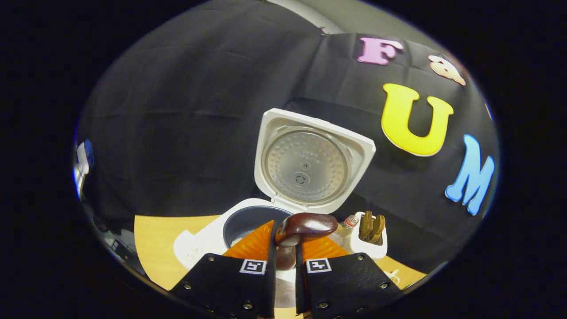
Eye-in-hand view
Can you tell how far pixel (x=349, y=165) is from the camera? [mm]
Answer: 262 mm.
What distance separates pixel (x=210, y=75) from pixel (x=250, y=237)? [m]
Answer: approx 0.793 m
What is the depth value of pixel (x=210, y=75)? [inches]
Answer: Pixel (x=210, y=75) sits about 20.5 in away.
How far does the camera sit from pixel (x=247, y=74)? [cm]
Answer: The depth is 62.8 cm.
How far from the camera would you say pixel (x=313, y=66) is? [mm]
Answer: It's about 718 mm away.
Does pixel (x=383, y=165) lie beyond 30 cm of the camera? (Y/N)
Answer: Y
